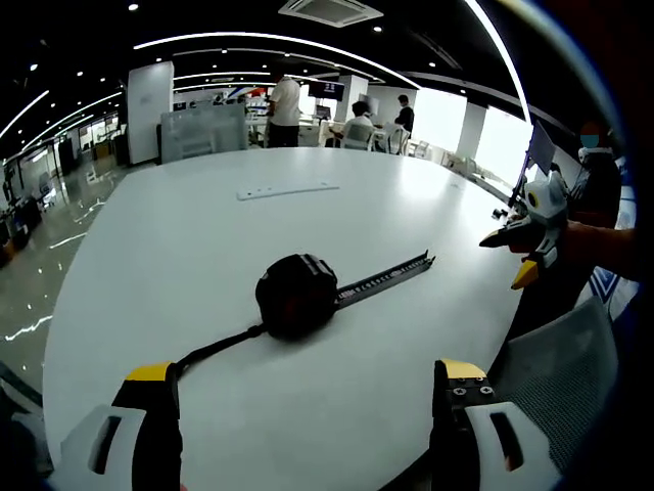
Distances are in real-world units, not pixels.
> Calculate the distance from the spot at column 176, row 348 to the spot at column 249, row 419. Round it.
about 12cm
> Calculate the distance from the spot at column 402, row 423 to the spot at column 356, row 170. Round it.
about 85cm
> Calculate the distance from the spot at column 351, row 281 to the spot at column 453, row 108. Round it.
about 635cm
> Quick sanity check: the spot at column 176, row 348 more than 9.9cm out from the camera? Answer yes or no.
yes
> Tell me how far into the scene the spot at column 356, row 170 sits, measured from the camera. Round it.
about 82cm
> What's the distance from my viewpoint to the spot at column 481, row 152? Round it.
about 364cm
